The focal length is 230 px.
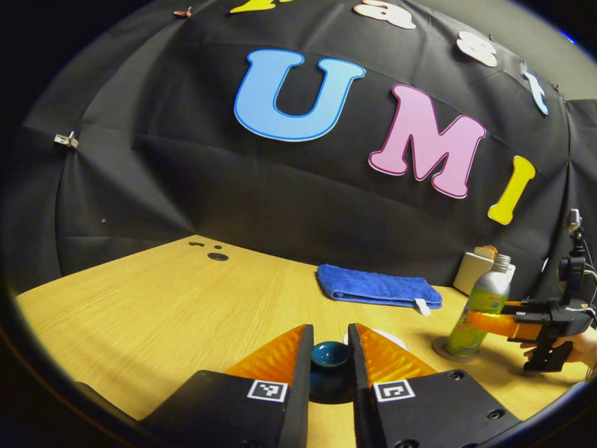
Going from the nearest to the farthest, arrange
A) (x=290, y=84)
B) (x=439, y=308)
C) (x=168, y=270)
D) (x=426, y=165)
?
(x=168, y=270) → (x=439, y=308) → (x=290, y=84) → (x=426, y=165)

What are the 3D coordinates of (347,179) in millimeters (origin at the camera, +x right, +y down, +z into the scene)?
(131, -139, 591)

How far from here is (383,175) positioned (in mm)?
580

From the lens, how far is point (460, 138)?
0.521 meters

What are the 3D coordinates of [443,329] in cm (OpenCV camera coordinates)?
(26.9, 23.5, 32.0)

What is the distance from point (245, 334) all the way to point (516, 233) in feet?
3.274

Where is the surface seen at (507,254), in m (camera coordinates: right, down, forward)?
(0.830, 0.141, 0.600)

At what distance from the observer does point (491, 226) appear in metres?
0.590

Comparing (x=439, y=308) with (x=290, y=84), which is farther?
(x=290, y=84)

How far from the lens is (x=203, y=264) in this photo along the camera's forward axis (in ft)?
1.512

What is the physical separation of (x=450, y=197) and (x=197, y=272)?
72.6 cm

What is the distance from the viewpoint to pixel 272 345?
10.8cm

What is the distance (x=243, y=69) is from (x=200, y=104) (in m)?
0.164

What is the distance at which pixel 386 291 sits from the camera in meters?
0.463

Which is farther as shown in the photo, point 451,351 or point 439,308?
point 439,308

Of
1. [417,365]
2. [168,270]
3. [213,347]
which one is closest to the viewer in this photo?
[417,365]

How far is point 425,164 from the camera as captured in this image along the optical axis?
1.842 ft

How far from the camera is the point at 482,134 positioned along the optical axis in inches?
19.78

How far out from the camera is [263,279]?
1.548 ft

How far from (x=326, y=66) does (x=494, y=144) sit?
639mm

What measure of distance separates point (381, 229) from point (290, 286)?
0.336m

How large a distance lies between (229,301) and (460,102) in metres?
0.886

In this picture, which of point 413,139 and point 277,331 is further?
point 413,139
